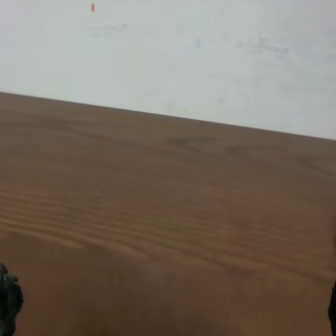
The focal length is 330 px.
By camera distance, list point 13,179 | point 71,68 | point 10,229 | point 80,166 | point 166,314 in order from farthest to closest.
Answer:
point 71,68 > point 80,166 > point 13,179 > point 10,229 > point 166,314

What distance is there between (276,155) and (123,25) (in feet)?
1.064

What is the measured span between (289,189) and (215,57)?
0.838 ft

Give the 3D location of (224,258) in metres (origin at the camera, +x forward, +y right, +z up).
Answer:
(0.325, 0.056, -0.089)

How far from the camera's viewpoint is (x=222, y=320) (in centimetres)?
26.6

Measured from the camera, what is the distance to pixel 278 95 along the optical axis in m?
0.573

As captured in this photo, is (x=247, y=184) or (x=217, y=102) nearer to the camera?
(x=247, y=184)

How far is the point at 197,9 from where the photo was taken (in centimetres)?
52.3

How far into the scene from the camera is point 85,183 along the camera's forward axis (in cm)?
41.0

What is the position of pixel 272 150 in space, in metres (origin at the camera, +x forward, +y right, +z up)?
(0.537, 0.169, 0.028)

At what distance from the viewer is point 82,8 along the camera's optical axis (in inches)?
21.42

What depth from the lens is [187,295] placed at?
0.934 feet

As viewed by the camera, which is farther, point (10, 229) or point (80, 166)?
point (80, 166)

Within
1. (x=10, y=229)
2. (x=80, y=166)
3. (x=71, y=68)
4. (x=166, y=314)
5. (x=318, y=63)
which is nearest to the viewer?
(x=166, y=314)

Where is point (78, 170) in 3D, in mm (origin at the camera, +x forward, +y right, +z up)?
(433, -114, -3)

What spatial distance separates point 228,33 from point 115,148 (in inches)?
10.20

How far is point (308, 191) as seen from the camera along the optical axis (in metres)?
0.442

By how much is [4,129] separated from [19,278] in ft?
0.965

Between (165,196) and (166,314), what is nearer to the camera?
(166,314)

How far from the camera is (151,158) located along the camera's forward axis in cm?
47.7

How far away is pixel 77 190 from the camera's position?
1.301ft

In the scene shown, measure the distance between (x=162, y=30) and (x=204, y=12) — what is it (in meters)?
0.072

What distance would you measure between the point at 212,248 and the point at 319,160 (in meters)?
0.289
